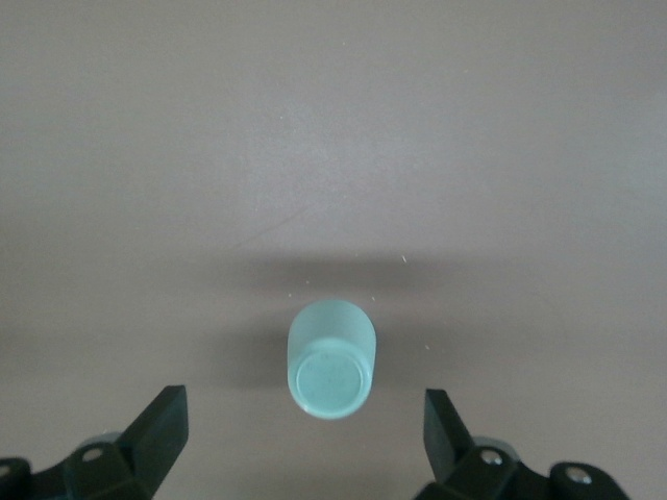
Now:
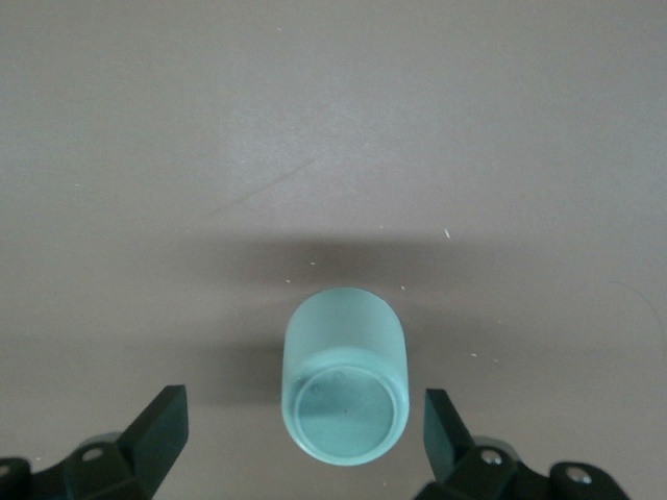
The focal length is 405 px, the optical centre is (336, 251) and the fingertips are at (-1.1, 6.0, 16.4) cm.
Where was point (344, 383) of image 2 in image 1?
[329, 362]
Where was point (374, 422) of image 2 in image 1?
[348, 388]
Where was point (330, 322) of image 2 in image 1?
[321, 322]
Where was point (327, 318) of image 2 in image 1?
[319, 319]
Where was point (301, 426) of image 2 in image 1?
[300, 390]
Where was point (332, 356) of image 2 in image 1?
[322, 344]
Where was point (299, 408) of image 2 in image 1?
[299, 378]
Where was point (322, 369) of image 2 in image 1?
[314, 352]
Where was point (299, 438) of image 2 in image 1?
[299, 398]
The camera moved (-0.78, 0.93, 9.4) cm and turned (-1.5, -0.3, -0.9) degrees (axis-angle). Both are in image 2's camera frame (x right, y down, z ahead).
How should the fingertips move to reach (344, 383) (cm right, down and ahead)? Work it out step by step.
Match in image 1: (329, 362)
Lens distortion: small
Corrected for the turn = (329, 362) rotated by (1.5, 0.3, 0.9) degrees = (330, 351)
Disparity in y = 351 - 383 = -32 px
Pixels from centre = 351 - 251 = 100 px
Depth = (focal length * move down - pixels from centre * move ahead) / disparity = (405 * 0.93 - 100 * 9.4) / (-32) = (376.65 - 940) / (-32) = -563.35 / (-32) = 17.6 cm
Right of the camera = (x - centre x) * depth / focal length = (344 - 336) * 17.6 / 405 = 0.3 cm
Down from the camera = (y - centre y) * depth / focal length = (383 - 251) * 17.6 / 405 = 5.7 cm
Offset = (right, down, depth) - fingertips = (0.3, 5.7, 17.6) - (-1.1, 6.0, 16.4) = (1.4, -0.3, 1.2) cm
Would closing now pinch that exact spot? maybe
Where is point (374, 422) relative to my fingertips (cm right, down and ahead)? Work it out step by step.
Match in image 1: (348, 388)
Lens distortion: small
Corrected for the turn = (348, 388) rotated by (1.5, 0.3, 0.9) degrees = (348, 376)
Disparity in y = 376 - 422 = -46 px
Pixels from centre = 376 - 251 = 125 px
Depth = (focal length * move down - pixels from centre * move ahead) / disparity = (405 * 0.93 - 125 * 9.4) / (-46) = (376.65 - 1175) / (-46) = -798.35 / (-46) = 17.4 cm
Right of the camera = (x - centre x) * depth / focal length = (374 - 336) * 17.4 / 405 = 1.6 cm
Down from the camera = (y - centre y) * depth / focal length = (422 - 251) * 17.4 / 405 = 7.3 cm
Offset = (right, down, depth) - fingertips = (1.6, 7.3, 17.4) - (-1.1, 6.0, 16.4) = (2.7, 1.3, 1.0) cm
Would closing now pinch that exact spot? maybe
